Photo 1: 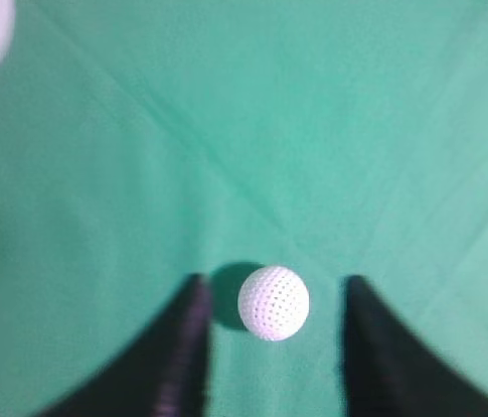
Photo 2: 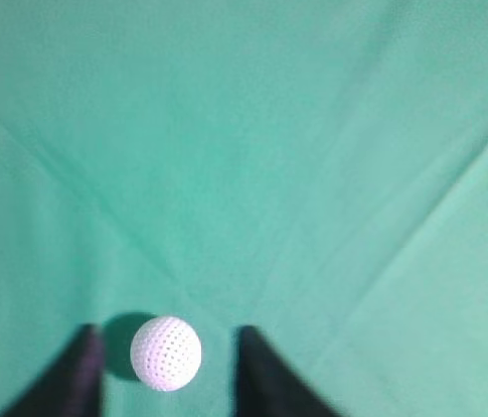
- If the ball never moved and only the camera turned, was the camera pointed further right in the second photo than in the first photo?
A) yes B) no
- A
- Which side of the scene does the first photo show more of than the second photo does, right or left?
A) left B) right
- A
